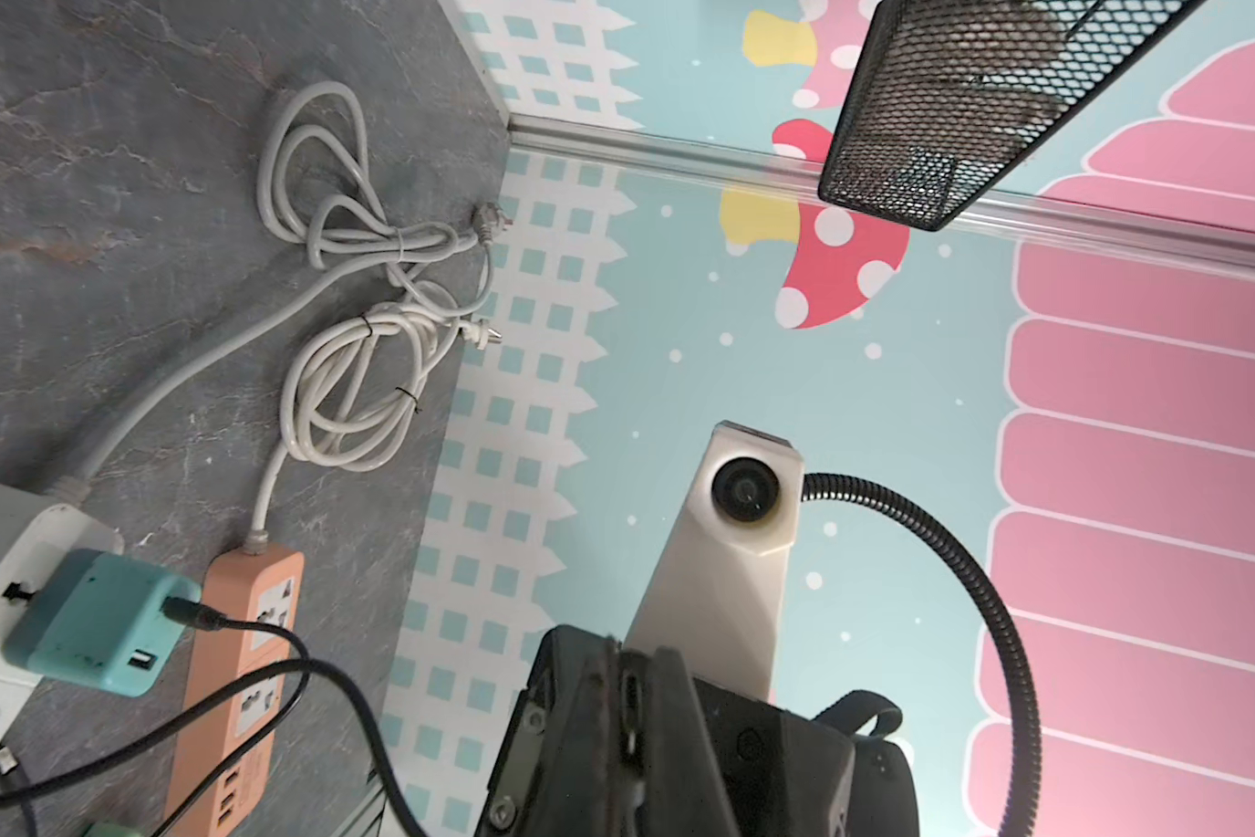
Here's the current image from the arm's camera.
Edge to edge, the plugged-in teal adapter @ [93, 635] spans 0.053 m.
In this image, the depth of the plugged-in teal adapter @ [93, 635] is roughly 0.223 m.
